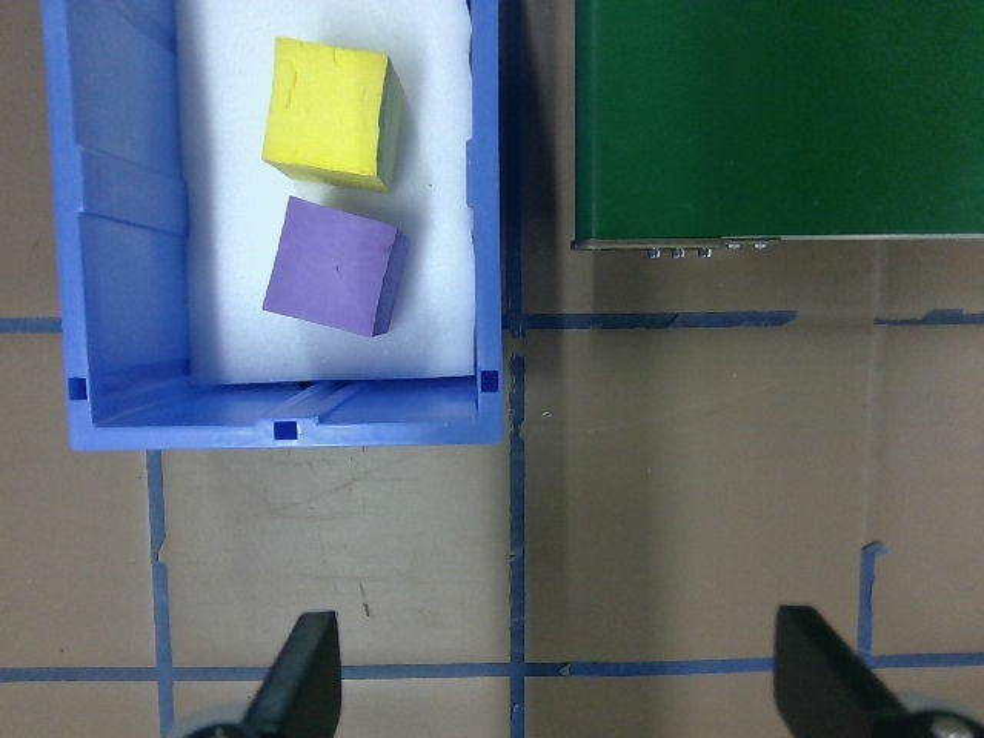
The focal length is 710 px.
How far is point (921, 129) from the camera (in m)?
0.390
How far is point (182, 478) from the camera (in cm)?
47.3
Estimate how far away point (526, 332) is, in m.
0.464
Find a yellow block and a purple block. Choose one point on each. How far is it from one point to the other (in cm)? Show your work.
Yellow block: pixel (329, 114), depth ≈ 36.2 cm
Purple block: pixel (335, 269), depth ≈ 37.0 cm
Difference across the image ≈ 7.8 cm
Depth difference = 37.0 − 36.2 = 0.8 cm
Distance = √(difference across the image² + depth difference²) = √(7.8² + 0.8²) = 7.8 cm
